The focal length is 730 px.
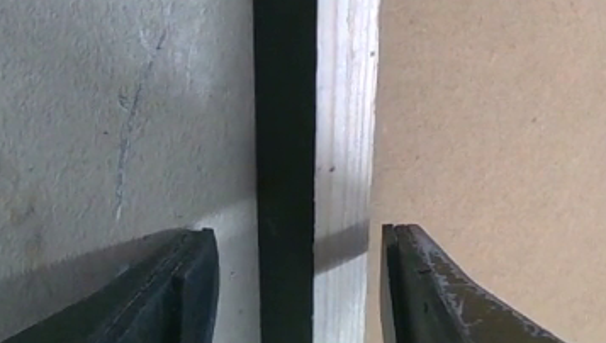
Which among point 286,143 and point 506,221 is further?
point 506,221

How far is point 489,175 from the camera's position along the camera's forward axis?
19.5 cm

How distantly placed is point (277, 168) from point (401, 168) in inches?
1.39

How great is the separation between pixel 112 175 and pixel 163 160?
0.034 ft

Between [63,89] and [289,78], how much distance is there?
41mm

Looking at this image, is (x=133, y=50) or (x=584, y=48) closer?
(x=133, y=50)

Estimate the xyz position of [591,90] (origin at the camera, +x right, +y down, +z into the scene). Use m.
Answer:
(0.086, -0.024, 0.212)

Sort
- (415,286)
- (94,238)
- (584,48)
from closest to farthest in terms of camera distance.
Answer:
(415,286), (94,238), (584,48)

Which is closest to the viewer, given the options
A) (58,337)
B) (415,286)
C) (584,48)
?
(58,337)

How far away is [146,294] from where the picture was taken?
10.4cm

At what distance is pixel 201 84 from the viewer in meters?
0.14

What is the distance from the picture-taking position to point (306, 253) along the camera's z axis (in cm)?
15.5

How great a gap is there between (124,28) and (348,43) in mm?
41

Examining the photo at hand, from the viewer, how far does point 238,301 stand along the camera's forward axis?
0.17 meters

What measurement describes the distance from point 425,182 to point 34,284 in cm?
9.2

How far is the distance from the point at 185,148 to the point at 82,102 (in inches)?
0.92

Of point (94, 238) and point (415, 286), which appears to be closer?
point (415, 286)

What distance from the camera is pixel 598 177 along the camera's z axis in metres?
0.23

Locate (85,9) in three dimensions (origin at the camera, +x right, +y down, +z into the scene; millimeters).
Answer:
(-36, -27, 119)

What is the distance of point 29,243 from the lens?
5.14 inches

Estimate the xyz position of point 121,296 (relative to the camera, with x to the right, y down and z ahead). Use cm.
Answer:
(-2.5, 1.7, 10.3)

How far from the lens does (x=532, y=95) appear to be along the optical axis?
194 millimetres

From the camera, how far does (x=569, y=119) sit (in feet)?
0.69
